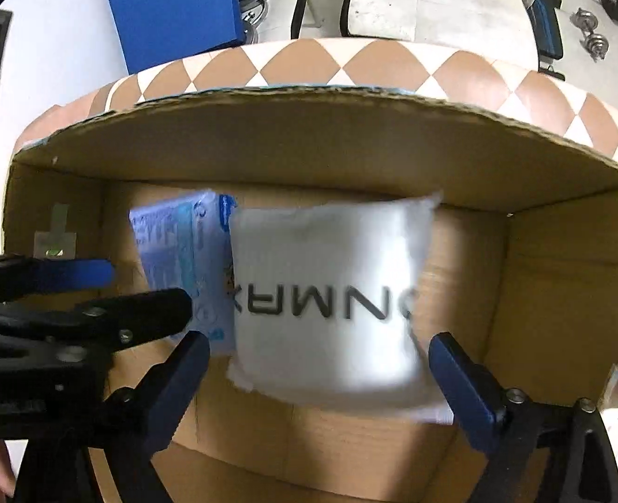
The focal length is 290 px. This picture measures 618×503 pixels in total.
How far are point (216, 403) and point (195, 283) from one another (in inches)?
4.24

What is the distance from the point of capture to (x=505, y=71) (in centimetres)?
13.5

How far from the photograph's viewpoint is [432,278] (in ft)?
0.512

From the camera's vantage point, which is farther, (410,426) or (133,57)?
(133,57)

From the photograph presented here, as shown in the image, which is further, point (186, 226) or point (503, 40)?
point (503, 40)

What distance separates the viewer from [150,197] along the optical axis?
0.627 ft

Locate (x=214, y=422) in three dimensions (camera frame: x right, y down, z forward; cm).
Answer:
(-7.7, 13.6, 19.1)

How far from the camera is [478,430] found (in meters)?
0.063

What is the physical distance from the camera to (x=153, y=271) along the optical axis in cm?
14.9

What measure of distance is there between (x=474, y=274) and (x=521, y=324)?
0.043m

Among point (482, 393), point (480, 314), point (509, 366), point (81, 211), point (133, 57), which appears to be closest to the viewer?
point (482, 393)

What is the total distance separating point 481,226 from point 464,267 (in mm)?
27

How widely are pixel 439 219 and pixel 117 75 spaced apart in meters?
0.734

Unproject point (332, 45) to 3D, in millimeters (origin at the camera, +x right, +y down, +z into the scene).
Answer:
(15, -142, 160)

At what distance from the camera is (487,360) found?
0.148 m

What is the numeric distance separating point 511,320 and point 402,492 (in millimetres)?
168

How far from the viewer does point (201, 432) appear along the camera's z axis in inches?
7.68

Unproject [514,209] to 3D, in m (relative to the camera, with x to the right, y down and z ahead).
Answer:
(0.119, -0.025, 0.134)

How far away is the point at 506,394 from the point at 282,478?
20.8 centimetres

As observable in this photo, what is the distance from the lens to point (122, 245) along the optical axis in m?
0.199

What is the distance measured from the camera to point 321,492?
0.178 m

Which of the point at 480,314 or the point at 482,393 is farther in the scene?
the point at 480,314

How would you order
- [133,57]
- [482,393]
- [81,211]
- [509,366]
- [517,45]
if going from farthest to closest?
1. [133,57]
2. [517,45]
3. [81,211]
4. [509,366]
5. [482,393]
